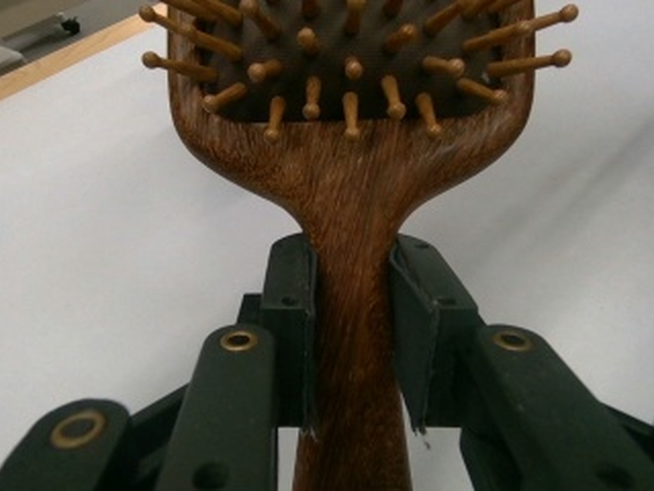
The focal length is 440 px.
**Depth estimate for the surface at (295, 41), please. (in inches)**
about 3.4in

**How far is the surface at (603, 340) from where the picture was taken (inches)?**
about 6.6in

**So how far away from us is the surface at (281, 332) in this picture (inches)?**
about 2.9in

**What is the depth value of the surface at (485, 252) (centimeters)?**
about 19.8cm

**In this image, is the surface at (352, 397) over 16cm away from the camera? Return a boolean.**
false

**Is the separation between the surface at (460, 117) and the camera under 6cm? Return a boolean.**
false

